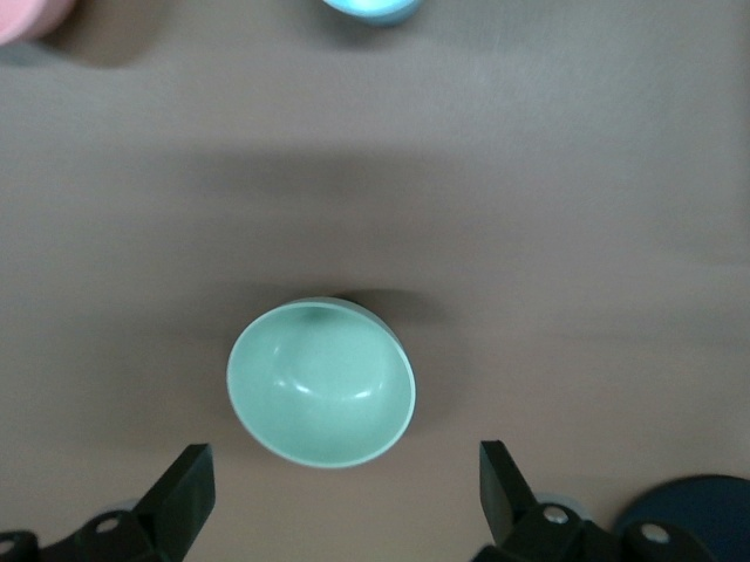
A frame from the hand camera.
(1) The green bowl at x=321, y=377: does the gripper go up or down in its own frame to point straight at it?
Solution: It's down.
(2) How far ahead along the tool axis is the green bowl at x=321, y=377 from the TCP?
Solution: Around 0.203 m forward.
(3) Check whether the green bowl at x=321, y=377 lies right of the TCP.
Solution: no
